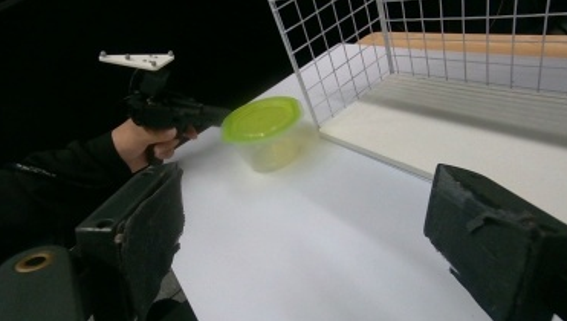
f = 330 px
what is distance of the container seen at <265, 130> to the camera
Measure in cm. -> 41.0 centimetres
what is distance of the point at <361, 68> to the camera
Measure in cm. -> 58.2 centimetres
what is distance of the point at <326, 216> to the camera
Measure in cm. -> 34.3 centimetres
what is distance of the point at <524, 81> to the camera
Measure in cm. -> 38.4 centimetres
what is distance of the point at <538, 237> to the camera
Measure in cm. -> 6.2 centimetres
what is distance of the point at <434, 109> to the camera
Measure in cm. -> 39.2 centimetres
